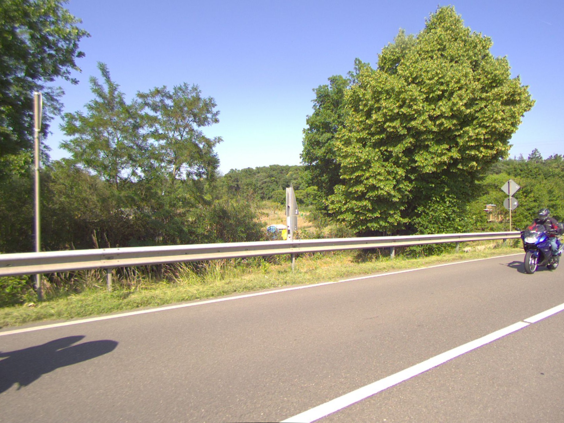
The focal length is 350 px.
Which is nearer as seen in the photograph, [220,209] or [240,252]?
[240,252]

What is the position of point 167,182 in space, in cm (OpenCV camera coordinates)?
(-515, -126, 1541)

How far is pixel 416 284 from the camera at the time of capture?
24.1 feet

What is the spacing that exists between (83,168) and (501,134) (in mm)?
19053

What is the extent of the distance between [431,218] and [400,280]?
960 centimetres

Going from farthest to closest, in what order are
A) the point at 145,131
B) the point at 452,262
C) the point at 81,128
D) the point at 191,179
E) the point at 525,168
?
the point at 525,168 → the point at 191,179 → the point at 145,131 → the point at 81,128 → the point at 452,262

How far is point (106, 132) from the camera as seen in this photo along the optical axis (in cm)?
1475

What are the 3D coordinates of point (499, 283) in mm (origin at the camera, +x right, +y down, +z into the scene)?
(4737, 1509, 7776)

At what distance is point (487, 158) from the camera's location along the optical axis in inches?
631

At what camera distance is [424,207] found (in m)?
16.6

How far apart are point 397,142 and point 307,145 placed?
8111 millimetres

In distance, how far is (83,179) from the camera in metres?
17.8

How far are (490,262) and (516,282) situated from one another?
3205 mm

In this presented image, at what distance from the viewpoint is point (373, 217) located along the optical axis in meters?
16.1

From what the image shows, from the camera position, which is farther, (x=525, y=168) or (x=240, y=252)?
(x=525, y=168)

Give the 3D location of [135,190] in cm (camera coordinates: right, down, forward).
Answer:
(-654, -91, 1525)

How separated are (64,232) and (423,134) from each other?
50.2 ft

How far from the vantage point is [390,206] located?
16.1m

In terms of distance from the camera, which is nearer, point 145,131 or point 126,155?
point 126,155

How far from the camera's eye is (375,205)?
1579 centimetres

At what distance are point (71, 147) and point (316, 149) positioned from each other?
44.4 ft

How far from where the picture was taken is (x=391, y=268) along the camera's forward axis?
30.9ft

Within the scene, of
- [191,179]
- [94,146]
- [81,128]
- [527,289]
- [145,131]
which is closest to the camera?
[527,289]
